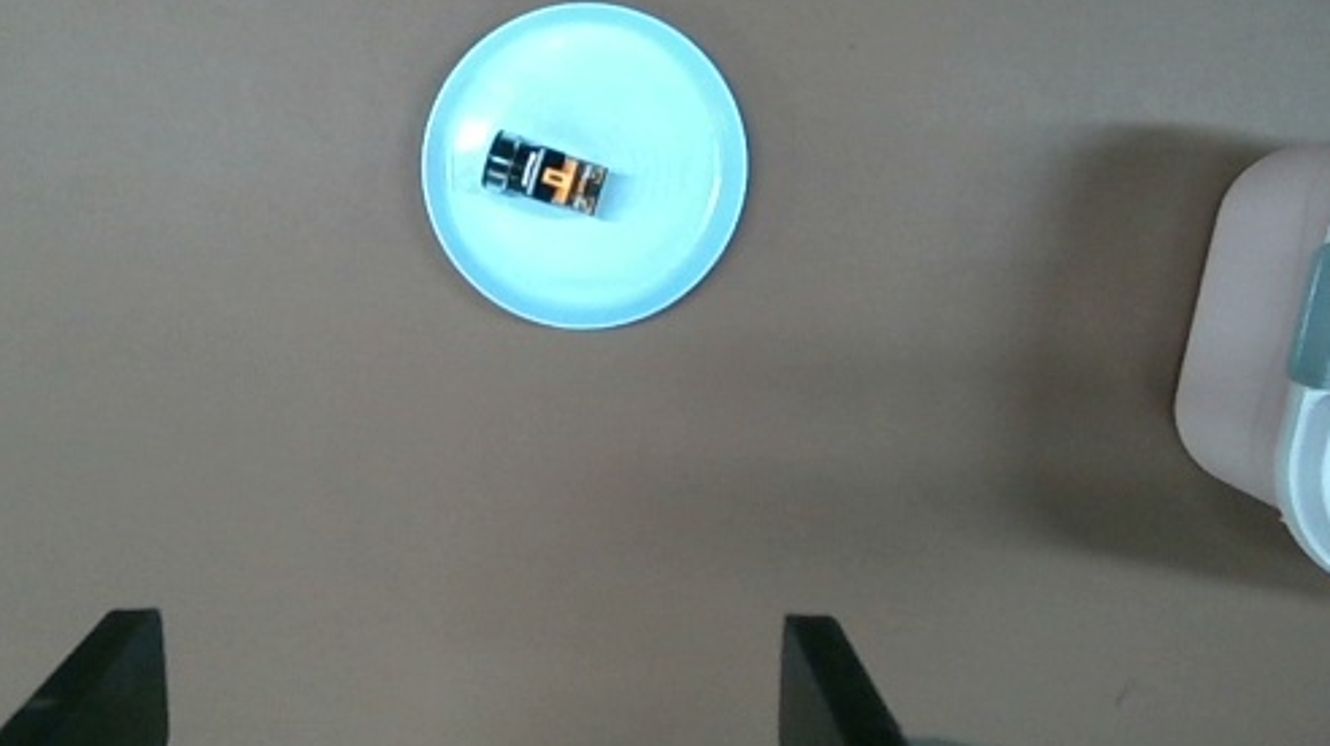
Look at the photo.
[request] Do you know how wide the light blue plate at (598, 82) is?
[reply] Looks like 18.6 cm.
